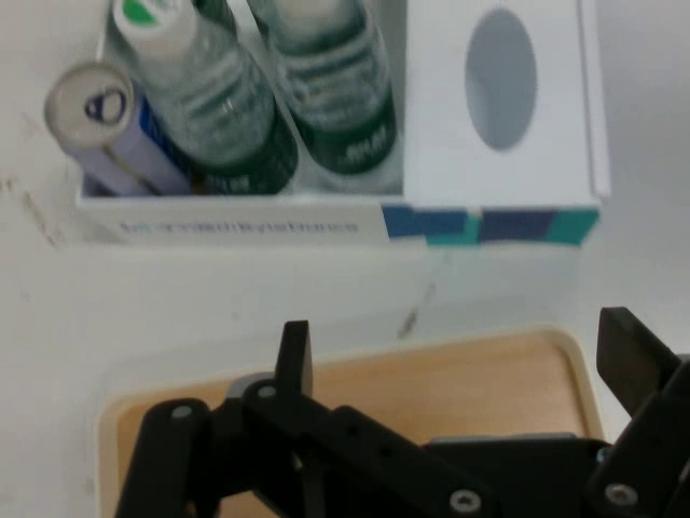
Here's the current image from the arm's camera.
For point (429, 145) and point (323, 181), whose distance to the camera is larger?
Point (323, 181)
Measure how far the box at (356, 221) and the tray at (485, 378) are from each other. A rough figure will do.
Around 122 mm
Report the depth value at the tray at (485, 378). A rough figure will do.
Around 393 mm
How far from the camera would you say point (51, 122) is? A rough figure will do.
Around 329 mm
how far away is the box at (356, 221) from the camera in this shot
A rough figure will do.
Around 385 mm
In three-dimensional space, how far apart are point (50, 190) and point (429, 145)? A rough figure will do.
Around 282 mm
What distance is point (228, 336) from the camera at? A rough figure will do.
Around 426 mm
